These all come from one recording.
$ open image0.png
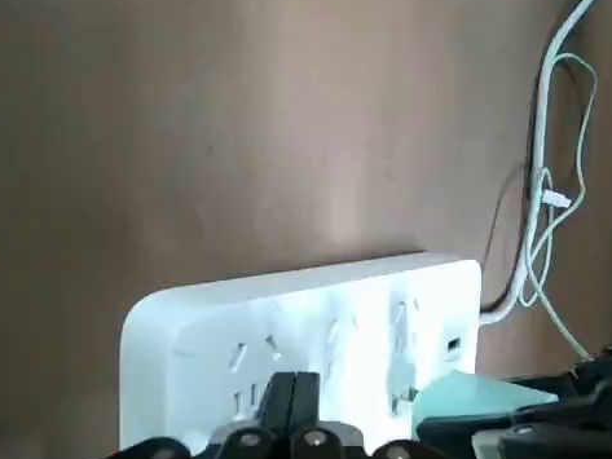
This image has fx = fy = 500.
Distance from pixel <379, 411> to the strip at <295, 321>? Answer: around 0.067 m
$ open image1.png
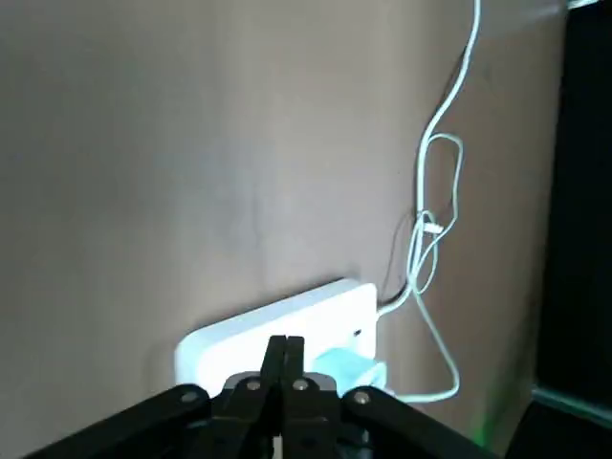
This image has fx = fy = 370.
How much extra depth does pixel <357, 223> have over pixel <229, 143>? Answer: around 0.117 m
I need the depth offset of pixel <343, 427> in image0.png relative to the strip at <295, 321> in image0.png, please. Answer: around -0.034 m
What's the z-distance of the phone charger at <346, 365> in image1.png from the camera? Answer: around 0.279 m
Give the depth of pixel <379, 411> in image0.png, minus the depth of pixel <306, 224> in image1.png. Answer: -0.103 m
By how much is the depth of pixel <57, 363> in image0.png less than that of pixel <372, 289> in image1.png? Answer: 0.204 m
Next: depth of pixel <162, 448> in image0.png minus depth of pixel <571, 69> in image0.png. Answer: around -0.302 m
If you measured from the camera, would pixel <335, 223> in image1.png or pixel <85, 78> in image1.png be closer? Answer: pixel <85, 78> in image1.png
